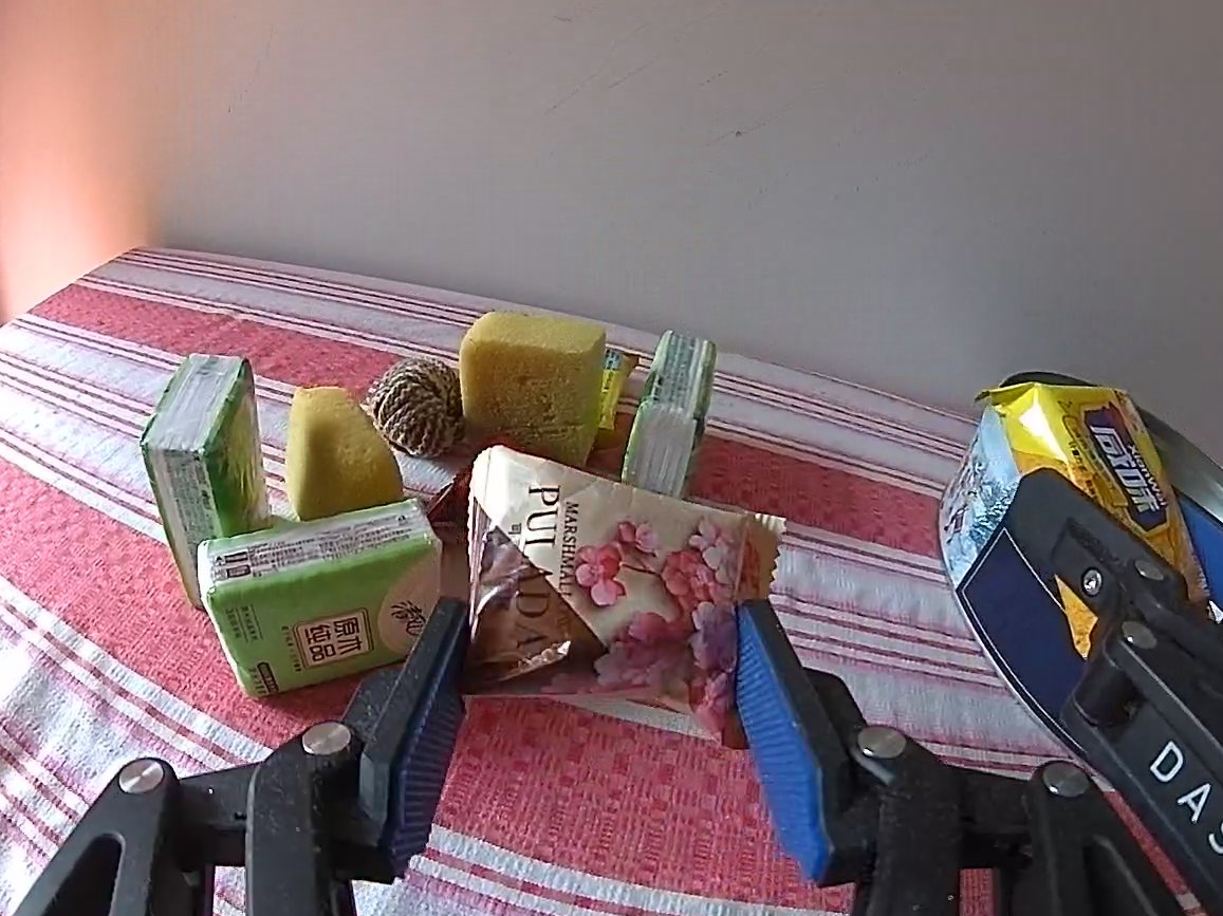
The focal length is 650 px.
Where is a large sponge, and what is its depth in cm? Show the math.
Position in the image: (530, 375)
Opposite edges: (461, 380), (599, 395)
Span in pixels = sqrt((599 - 461)^2 + (395 - 380)^2) = 139 px
Physical span: about 5.6 cm
Depth = focal length * physical span / span in pixels = 650 * 5.6 / 139 = 26.2 cm
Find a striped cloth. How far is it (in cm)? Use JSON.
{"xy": [577, 904], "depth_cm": 14.1}
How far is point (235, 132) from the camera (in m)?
0.401
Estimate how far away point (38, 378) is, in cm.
28.1
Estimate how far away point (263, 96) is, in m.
0.381
